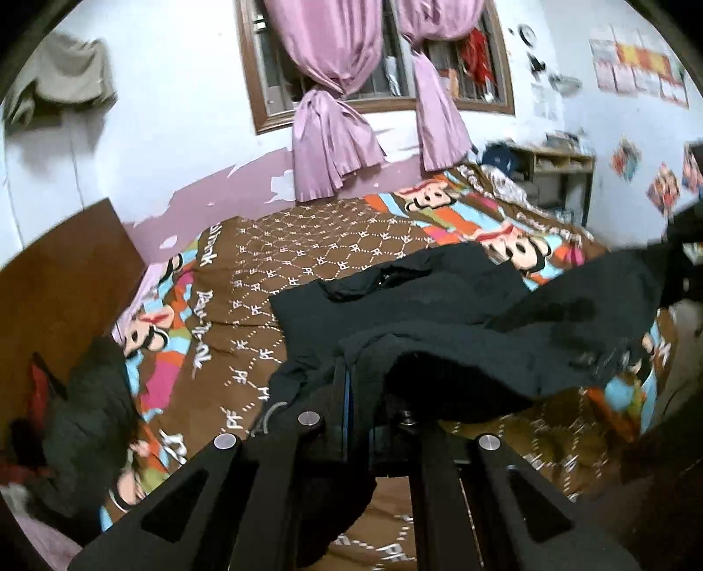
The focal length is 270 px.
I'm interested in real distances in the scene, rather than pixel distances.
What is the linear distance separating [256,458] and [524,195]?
57.39 inches

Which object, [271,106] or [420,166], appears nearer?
[271,106]

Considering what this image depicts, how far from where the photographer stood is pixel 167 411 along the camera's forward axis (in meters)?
0.409

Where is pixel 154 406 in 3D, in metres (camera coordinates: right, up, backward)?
(-0.428, -0.237, -0.417)

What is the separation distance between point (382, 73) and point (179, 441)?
169.4 cm

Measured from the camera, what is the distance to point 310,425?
0.234ft

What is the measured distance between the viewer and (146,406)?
41.4 cm

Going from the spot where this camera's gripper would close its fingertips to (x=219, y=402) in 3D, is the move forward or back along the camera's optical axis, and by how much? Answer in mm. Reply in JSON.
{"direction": "forward", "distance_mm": 272}

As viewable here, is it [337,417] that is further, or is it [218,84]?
[218,84]

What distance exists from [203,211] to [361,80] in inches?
40.15

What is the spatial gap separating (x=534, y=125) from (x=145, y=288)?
2.651m

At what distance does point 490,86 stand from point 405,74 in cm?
66.3

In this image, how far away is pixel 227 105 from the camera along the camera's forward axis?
0.887 metres

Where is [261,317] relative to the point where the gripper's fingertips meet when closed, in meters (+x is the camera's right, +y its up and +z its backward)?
(-0.200, -0.012, -0.416)

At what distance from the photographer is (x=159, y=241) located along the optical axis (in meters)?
1.087

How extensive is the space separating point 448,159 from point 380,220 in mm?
797

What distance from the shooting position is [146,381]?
473 mm

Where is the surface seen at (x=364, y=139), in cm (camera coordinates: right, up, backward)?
(4.1, 75.0, -113.9)

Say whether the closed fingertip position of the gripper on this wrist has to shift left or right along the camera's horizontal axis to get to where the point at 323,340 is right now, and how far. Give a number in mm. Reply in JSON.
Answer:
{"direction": "left", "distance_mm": 51}

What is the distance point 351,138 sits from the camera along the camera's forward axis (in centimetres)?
112.1

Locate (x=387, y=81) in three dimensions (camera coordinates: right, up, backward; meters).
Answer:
(0.173, 1.167, -1.113)

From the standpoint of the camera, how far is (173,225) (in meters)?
1.081

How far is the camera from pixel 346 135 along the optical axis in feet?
3.606

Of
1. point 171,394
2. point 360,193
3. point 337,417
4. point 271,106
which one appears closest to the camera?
point 337,417

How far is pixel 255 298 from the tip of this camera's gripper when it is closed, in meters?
0.532

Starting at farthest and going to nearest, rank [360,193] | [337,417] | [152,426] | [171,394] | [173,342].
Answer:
[360,193]
[173,342]
[171,394]
[152,426]
[337,417]

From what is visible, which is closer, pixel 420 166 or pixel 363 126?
pixel 363 126
